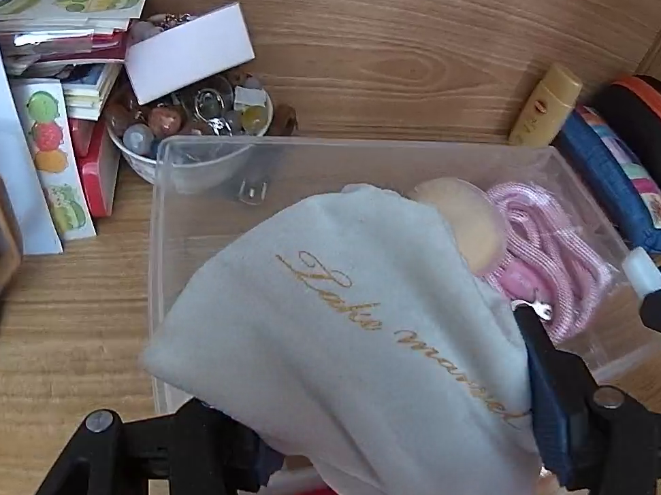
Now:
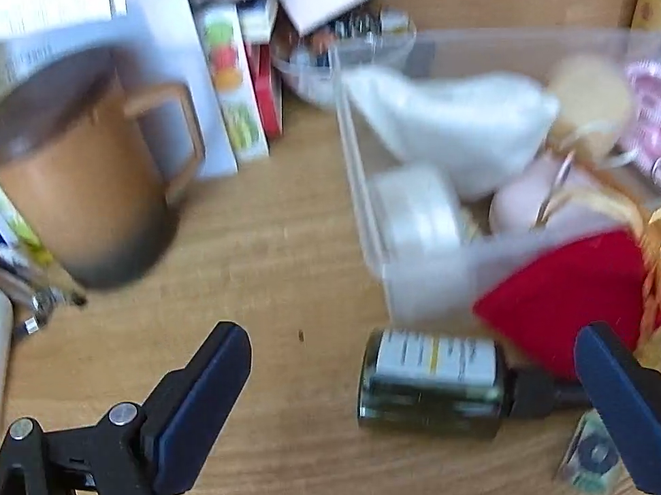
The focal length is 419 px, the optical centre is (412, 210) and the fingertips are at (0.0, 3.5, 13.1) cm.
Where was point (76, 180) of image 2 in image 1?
out of view
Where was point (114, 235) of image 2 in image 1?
out of view
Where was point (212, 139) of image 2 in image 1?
[34, 222]
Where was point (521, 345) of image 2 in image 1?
out of view
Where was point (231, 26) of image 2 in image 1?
[56, 104]
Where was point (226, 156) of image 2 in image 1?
[50, 237]
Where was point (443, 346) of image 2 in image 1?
out of view
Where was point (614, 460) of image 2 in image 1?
out of view
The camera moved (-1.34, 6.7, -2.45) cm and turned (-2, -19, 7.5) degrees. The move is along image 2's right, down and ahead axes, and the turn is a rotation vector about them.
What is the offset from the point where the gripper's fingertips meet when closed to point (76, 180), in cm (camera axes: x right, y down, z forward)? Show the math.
In image 1: out of view, so can't triangulate
Depth by eye ≈ 14.5 cm
Right of the camera ≈ -15.3 cm
Down from the camera ≈ -1.4 cm
Offset = (right, down, depth) - fingertips = (-15.3, -1.4, 14.5) - (0.0, 3.5, 13.1) = (-15.3, -4.9, 1.4) cm
Is that point where the fingertips would close? no
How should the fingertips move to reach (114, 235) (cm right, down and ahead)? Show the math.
In image 1: out of view, so can't triangulate
Depth by eye ≈ 17.6 cm
Right of the camera ≈ -15.4 cm
Down from the camera ≈ 1.3 cm
Offset = (right, down, depth) - fingertips = (-15.4, 1.3, 17.6) - (0.0, 3.5, 13.1) = (-15.4, -2.2, 4.5) cm
Is that point where the fingertips would close? no
